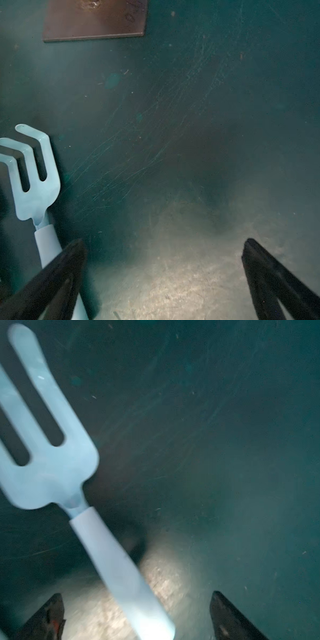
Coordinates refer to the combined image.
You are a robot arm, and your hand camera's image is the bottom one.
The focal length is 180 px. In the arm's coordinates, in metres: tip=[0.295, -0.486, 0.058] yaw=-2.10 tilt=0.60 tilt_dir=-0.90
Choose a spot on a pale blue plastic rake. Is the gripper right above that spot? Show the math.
Pale blue plastic rake: at (49, 475)
Going straight down, the gripper lands at: (129, 571)
Error right in the picture ≈ -0.054 m
Error up in the picture ≈ 0.061 m
Picture right, in the arm's axes = (cos(yaw), sin(yaw)) = (cos(-2.10), sin(-2.10)) = (-0.505, -0.863)
Picture up, in the arm's axes = (-sin(yaw), cos(yaw)) = (0.863, -0.505)
Move = error right × picture right + error up × picture up = -0.054 × (-0.505, -0.863) + 0.061 × (0.863, -0.505) = (0.080, 0.016) m
Goal = tip + move = (0.295, -0.486) + (0.080, 0.016) = (0.375, -0.470) m
Distance to move = √(0.080² + 0.016²) = 0.082 m
Lined up (within 0.02 m)? 0.082 ≥ 0.02, so no
